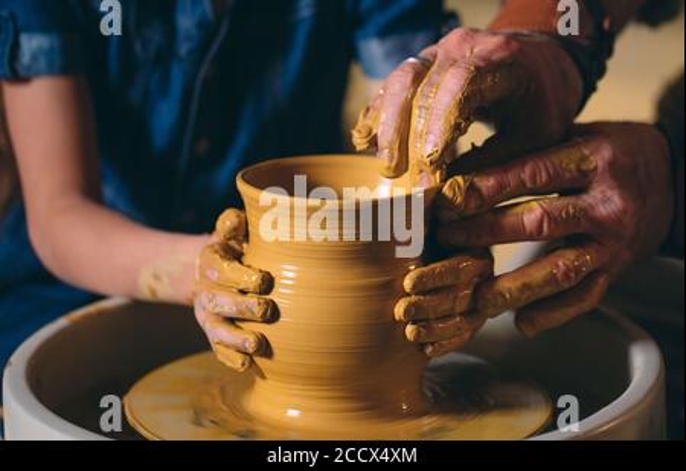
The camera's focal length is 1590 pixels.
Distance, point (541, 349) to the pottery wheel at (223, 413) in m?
0.29 m
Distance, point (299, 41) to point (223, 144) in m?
0.12 m
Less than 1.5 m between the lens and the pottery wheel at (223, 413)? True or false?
true
